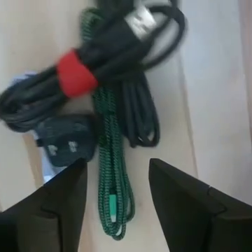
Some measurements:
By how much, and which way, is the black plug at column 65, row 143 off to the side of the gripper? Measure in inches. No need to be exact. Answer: Left 1 in.
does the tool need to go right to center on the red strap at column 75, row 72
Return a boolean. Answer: False
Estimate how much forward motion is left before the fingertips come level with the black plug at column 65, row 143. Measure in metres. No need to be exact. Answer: 0.03 m.
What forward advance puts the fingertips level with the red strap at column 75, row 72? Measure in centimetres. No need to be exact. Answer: 4 cm.
